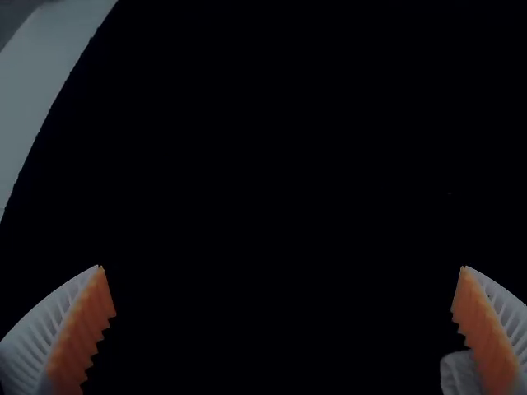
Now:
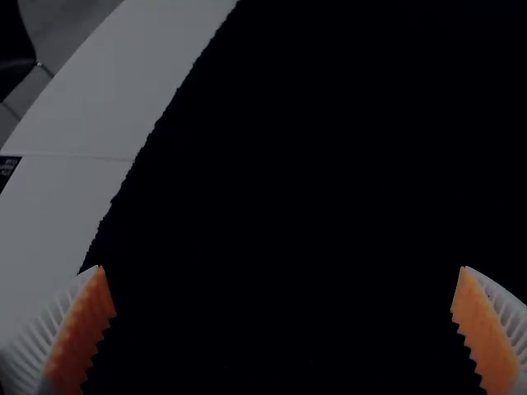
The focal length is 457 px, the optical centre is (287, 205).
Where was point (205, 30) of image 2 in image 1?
[66, 70]
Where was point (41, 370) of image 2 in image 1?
on the gripper
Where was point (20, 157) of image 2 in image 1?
out of view
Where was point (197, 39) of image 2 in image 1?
[59, 81]
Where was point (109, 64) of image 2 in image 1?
out of view
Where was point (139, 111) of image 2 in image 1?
[10, 161]
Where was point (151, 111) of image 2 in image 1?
[19, 160]
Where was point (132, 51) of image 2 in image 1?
[7, 101]
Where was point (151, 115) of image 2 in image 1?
[20, 164]
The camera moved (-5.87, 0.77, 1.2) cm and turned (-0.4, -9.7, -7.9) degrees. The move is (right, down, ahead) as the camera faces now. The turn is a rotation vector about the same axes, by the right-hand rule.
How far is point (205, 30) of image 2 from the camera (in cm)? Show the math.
Same point in image 1: (66, 70)
Lens distortion: too large to triangulate
Depth ≈ 44.6 cm
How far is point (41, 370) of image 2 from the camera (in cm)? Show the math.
Same point in image 1: it moves with the camera, so can't triangulate
Depth ≈ 8.8 cm
